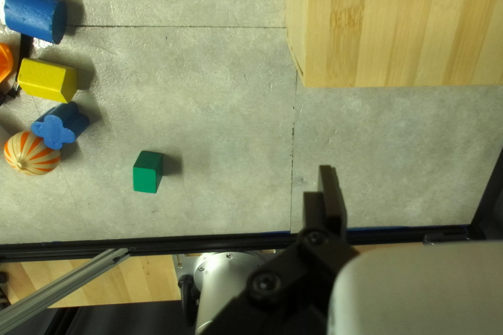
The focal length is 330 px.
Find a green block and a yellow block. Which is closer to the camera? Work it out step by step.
Green block: pixel (149, 162), depth ≈ 41.4 cm
Yellow block: pixel (47, 79), depth ≈ 34.3 cm
Compare the depths: 34.3 < 41.4
Closer: yellow block
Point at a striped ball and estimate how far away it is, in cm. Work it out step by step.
Position in the image: (31, 157)
Edges: (18, 171), (42, 139)
Apparent size = √((42 − 18)² + (171 − 139)²) = 40 px
True size ≈ 4.5 cm
Distance from the camera = focal length × true size ÷ apparent size = 330 × 4.5 ÷ 40 = 37.1 cm
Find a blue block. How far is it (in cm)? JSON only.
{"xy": [35, 16], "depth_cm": 31.0}
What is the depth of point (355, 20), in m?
0.217
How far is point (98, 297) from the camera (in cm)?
57.8
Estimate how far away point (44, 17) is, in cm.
31.2
